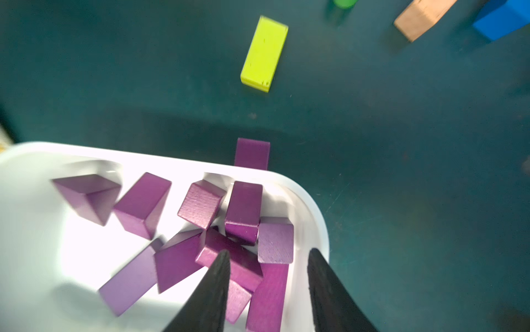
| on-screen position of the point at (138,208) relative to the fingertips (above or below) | Above. |
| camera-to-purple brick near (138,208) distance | 16.6 cm. |
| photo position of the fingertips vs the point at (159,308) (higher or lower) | Higher. |
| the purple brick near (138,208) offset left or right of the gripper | Left by 11.4 cm. |
